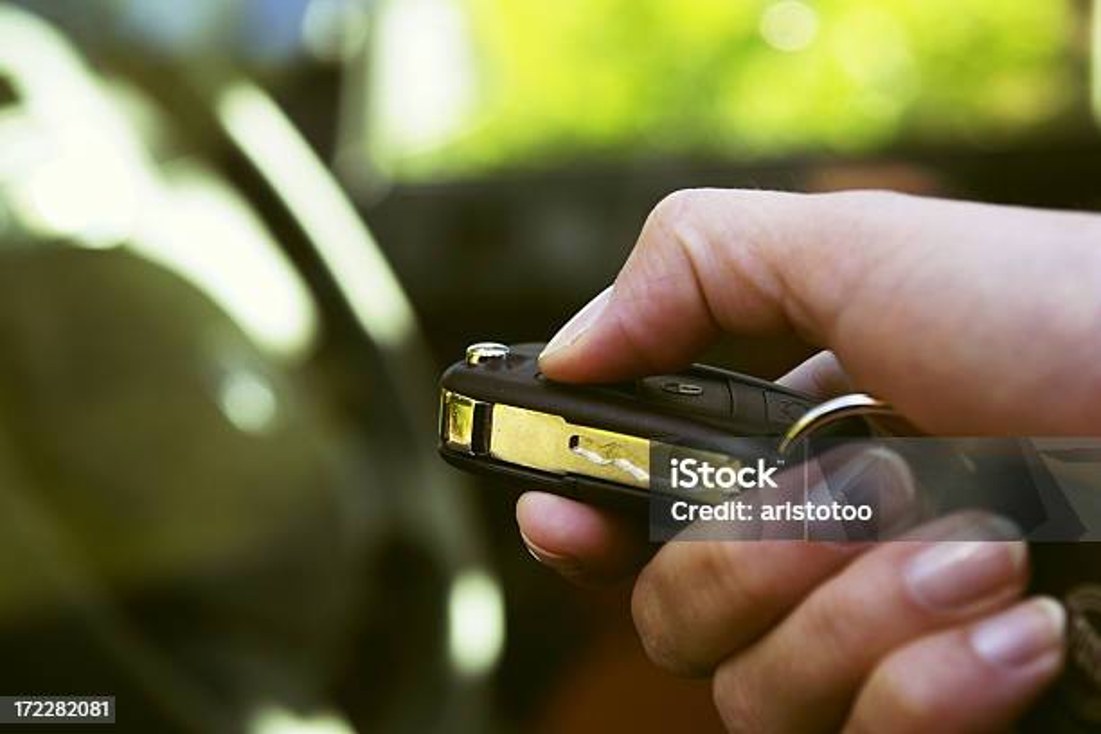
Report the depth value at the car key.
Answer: about 39.9 centimeters
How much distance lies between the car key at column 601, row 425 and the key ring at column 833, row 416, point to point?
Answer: about 4.0 centimeters
